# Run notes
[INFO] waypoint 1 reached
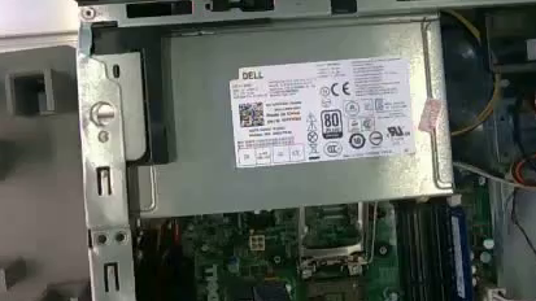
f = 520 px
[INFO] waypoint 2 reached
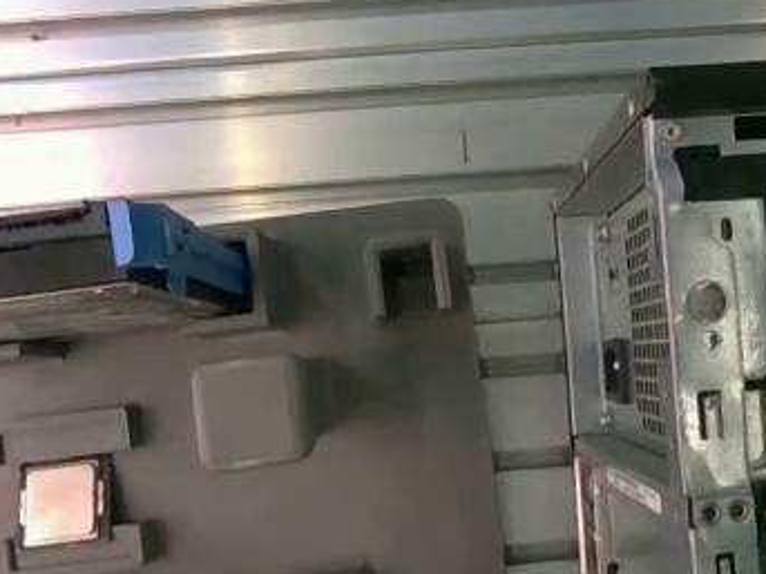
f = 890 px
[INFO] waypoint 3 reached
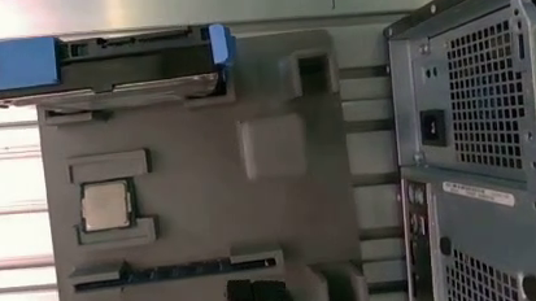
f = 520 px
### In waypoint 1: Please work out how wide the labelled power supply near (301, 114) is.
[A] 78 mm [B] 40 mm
[A]

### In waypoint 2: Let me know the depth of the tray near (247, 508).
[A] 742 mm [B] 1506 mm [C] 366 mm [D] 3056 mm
[C]

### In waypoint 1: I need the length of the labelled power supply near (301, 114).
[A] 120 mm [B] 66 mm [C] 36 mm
[A]

